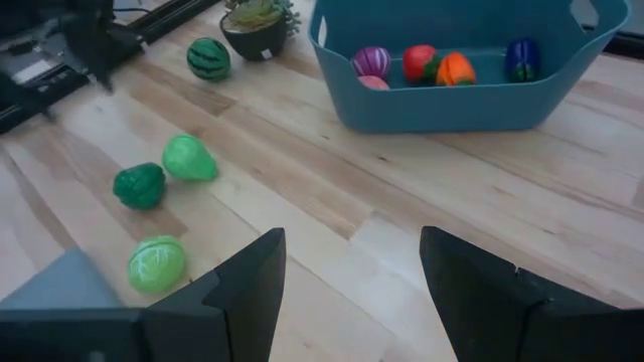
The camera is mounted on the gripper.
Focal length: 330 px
Prompt: Up or down from the gripper's aim in the wrist cam: how far to the blue-purple eggplant, in centimetres? Round it. Use signs: + is up.
Response: +6

Prompt: The dark green broccoli-like toy: how far in front of the fingers, along the direction the hand points, in centimetres? Round it.
Response: 23

Prompt: Would the hand remain short of the blue-purple eggplant following a 10 cm forward move along its axis?
Response: Yes

Prompt: Is the dark green broccoli-like toy on the left or right of the gripper as seen in the photo?
Response: left

Prompt: Should the jaws be shifted right to match up with the blue-purple eggplant?
Response: Yes

